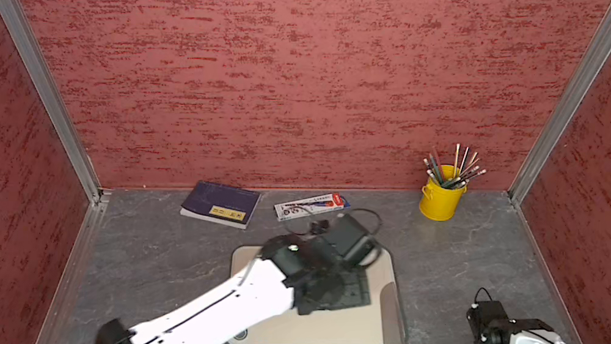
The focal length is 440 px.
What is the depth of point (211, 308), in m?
0.49
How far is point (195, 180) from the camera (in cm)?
124.7
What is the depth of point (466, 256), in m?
1.10
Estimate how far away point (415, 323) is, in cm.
98.5
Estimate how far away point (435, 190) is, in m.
1.10
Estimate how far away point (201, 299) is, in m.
0.50
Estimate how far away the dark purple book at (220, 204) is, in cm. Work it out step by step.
Real span ~ 18.8 cm
Edge pixels: (187, 196), (252, 212)
Apparent span = sqrt((252 - 187)**2 + (212 - 196)**2) = 67 px
Depth = focal length * real span / apparent span = 440 * 18.8 / 67 = 123.5 cm
